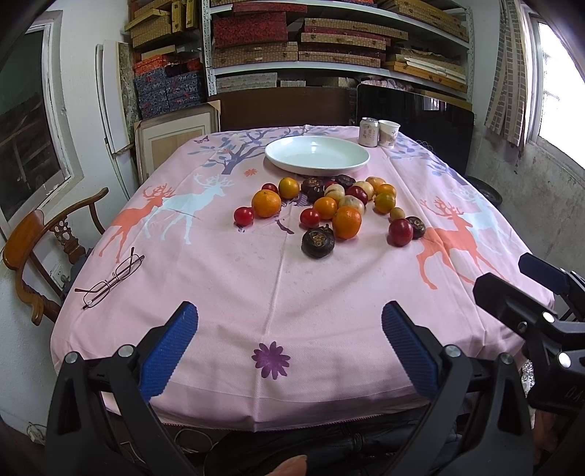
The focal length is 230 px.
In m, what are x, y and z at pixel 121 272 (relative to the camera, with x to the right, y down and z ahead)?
(-0.243, 0.045, 0.257)

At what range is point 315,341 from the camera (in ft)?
0.644

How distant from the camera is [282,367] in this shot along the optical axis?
17.9cm

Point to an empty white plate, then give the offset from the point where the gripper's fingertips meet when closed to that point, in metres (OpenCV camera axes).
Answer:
[317, 155], offset (0.075, -0.257, 0.423)

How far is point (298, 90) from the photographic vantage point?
115.3cm

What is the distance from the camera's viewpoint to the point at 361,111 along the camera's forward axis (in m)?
1.147

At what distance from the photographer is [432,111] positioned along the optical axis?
108.6cm

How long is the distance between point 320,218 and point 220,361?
241mm

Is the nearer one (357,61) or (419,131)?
(357,61)

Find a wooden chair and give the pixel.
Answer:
(23, 241)

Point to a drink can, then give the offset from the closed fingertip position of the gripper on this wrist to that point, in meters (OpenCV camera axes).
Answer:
(369,132), offset (0.252, -0.373, 0.478)

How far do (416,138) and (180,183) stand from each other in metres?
1.451

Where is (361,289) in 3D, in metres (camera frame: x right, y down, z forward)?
(0.083, 0.055, 0.244)

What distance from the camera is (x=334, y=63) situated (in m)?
1.044

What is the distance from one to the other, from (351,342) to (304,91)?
1.399 metres

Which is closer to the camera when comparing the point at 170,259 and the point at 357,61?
the point at 170,259

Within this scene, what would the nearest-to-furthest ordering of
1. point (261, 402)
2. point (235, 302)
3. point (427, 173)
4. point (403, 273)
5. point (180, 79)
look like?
1. point (261, 402)
2. point (235, 302)
3. point (403, 273)
4. point (427, 173)
5. point (180, 79)

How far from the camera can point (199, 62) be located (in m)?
1.092

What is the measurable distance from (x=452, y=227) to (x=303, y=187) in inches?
11.42

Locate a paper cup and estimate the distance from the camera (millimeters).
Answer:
(389, 133), 598 millimeters

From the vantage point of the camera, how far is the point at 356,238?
1.042 ft
